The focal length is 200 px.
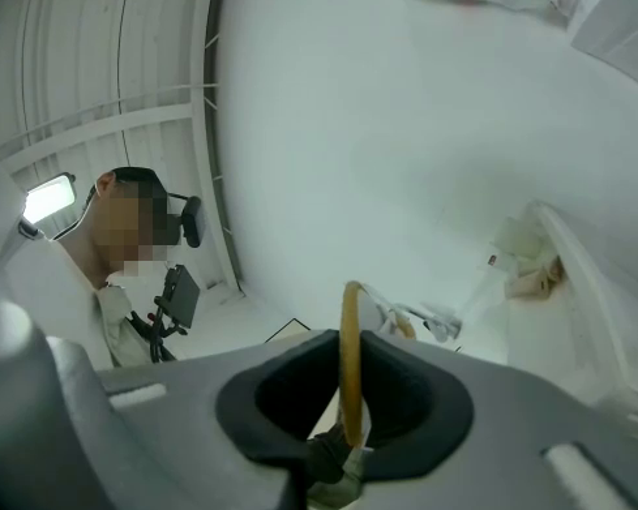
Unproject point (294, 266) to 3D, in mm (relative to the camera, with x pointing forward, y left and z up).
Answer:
(1265, 157, -75)

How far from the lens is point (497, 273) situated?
1.425ft

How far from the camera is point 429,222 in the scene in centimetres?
53.4

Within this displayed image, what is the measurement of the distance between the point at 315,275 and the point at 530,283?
39.05 inches

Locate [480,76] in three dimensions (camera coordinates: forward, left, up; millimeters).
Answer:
(250, -359, 409)

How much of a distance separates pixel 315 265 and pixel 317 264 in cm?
2.9

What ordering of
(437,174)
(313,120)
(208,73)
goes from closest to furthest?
(437,174) → (313,120) → (208,73)

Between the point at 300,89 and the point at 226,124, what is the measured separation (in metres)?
0.784

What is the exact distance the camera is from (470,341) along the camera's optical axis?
48.0 centimetres

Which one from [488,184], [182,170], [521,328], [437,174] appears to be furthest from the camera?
[182,170]

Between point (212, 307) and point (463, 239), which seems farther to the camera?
point (212, 307)

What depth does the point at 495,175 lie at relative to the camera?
34.5cm

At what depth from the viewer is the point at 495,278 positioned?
0.445m

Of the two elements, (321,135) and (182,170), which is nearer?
(321,135)

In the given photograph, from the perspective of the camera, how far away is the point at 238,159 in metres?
1.193

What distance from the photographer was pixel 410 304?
74.5cm

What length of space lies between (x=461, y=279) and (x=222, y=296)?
241.3 centimetres

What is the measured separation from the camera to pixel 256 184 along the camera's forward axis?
115.3 centimetres

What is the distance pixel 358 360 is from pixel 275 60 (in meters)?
1.054

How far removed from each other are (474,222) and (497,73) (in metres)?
0.389

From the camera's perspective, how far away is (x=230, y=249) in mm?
2063

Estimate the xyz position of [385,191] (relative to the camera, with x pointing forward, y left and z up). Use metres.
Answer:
(0.594, -0.214, 0.207)

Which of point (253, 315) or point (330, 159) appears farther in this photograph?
point (253, 315)
